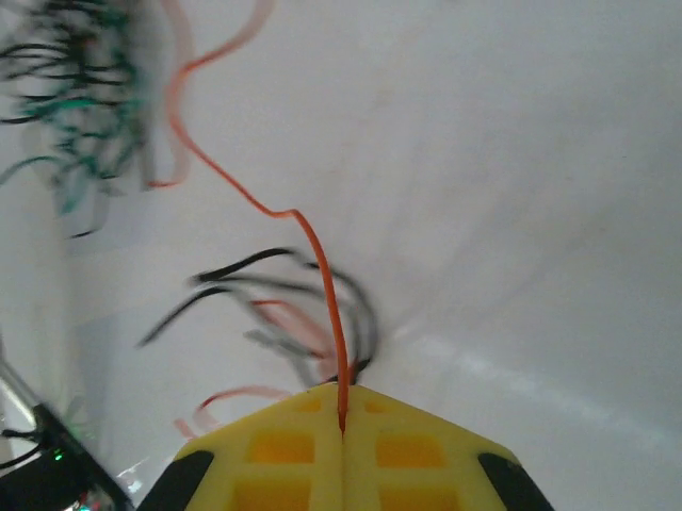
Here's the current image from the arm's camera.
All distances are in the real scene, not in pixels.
How far would I have to move to get from the point at (441, 399) to the point at (450, 240) in a straight line?
approx. 5.7 cm
If I'm looking through this camera, how far away is the point at (148, 410)?
approx. 30.5 cm
depth from camera for the point at (450, 240)
approx. 13.1 cm
